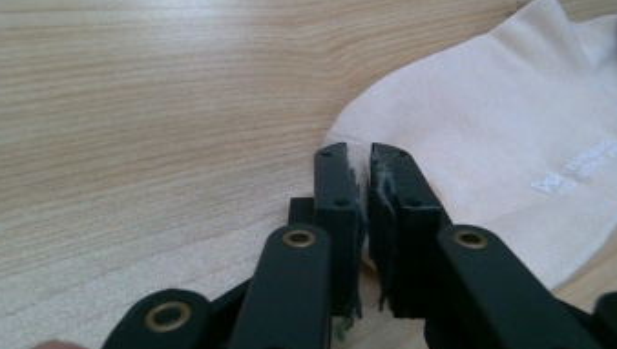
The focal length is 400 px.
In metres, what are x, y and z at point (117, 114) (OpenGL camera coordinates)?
(-0.053, 0.017, -0.112)

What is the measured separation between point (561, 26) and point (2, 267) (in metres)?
0.21

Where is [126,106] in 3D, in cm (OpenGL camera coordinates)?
(-5.2, 1.9, -11.4)

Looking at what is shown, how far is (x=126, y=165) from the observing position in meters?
0.11

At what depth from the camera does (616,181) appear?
132mm

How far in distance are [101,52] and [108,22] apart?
0.042 ft

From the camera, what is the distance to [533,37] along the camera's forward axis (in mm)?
161

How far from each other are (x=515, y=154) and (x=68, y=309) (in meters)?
0.13

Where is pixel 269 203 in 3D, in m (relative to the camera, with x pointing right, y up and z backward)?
(-0.011, -0.008, -0.109)

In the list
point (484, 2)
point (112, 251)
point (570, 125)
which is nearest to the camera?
point (112, 251)

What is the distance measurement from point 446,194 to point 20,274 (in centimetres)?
10.5

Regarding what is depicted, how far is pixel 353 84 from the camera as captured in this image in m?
0.14

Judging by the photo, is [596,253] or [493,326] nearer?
[493,326]

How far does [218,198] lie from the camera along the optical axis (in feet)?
0.35

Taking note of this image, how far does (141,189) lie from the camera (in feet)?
0.34

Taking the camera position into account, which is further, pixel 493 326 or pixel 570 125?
pixel 570 125

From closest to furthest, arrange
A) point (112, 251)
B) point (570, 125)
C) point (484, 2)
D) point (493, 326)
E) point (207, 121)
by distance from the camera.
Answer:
point (493, 326), point (112, 251), point (207, 121), point (570, 125), point (484, 2)

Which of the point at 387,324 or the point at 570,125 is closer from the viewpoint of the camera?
the point at 387,324

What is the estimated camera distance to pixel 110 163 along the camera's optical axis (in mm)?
105

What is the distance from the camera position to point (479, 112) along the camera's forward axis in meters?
0.13

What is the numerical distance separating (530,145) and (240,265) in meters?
0.10

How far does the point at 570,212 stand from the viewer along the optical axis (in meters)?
0.12
